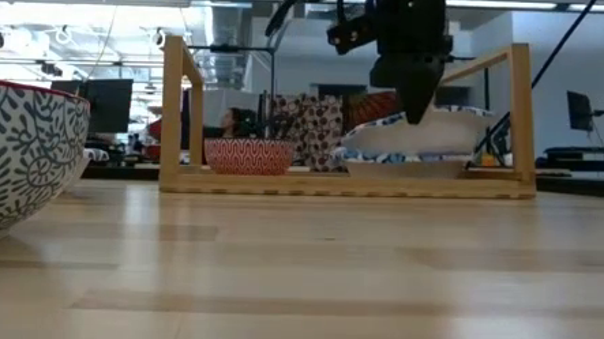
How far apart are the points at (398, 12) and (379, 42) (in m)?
0.03
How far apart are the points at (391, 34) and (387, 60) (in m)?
0.06
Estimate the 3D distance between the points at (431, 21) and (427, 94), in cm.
8.2
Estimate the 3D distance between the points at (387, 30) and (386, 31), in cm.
0.2
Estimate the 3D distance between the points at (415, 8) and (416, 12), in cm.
0.4
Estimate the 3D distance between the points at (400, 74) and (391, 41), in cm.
7.1
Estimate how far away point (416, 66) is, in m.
0.37
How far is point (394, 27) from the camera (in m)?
0.43
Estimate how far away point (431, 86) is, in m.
0.37
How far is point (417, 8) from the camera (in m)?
0.41
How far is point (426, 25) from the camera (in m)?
0.41
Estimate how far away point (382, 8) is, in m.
0.42
